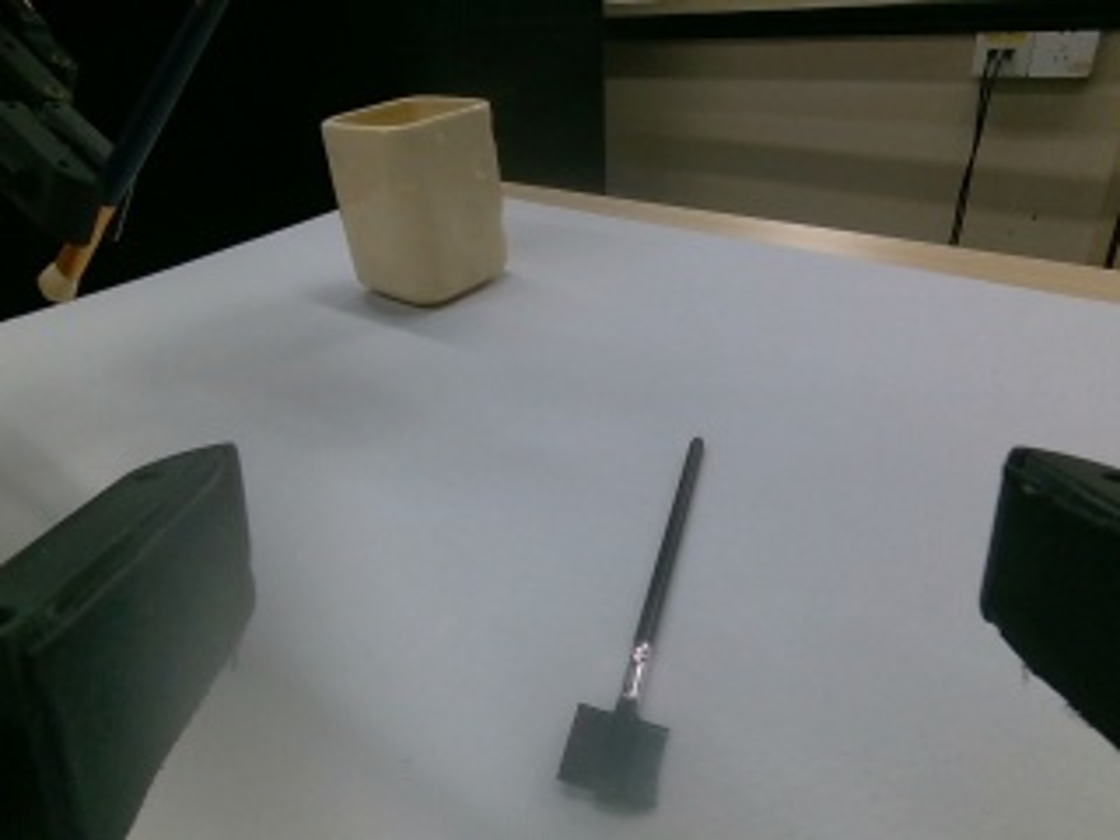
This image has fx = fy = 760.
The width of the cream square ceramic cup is 9.7 centimeters.
